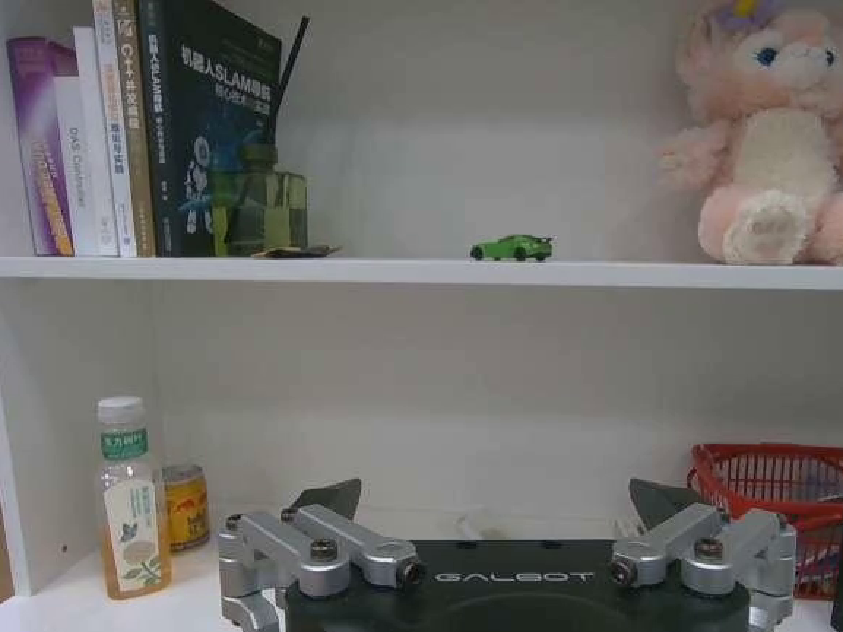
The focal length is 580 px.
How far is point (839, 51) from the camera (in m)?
0.557
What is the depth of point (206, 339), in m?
0.772
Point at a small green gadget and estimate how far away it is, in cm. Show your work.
Location: (512, 250)
Endpoints: (471, 248), (552, 248)
Size in the image = 552 - 471 = 81 px
Physical size ≈ 8.1 cm
Distance = focal length × physical size / size in the image = 580 × 8.1 / 81 = 58.0 cm
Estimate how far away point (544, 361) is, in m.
0.737
